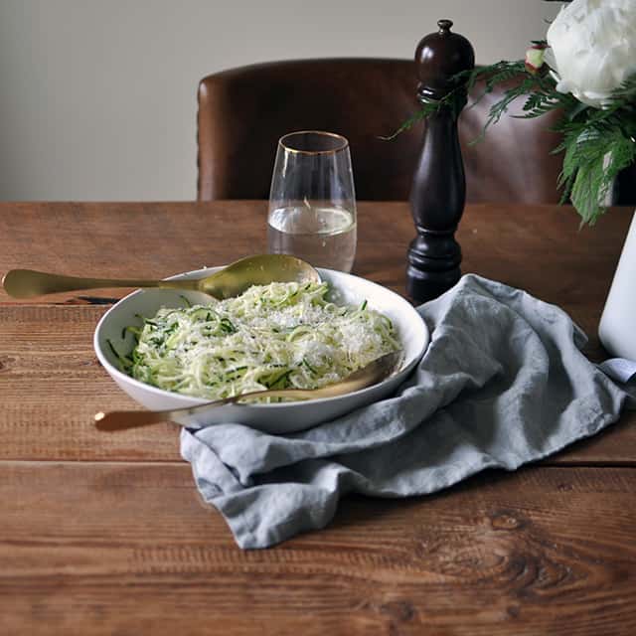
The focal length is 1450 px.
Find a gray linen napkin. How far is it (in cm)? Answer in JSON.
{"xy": [419, 429], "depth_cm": 115.7}
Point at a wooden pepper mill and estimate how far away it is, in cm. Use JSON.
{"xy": [438, 165], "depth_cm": 137.3}
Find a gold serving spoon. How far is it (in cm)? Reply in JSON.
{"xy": [331, 390], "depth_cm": 114.5}
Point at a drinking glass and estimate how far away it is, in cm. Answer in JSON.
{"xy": [313, 200], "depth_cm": 136.9}
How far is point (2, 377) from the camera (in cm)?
122.8
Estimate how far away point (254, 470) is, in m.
1.077
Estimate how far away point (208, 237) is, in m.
1.543
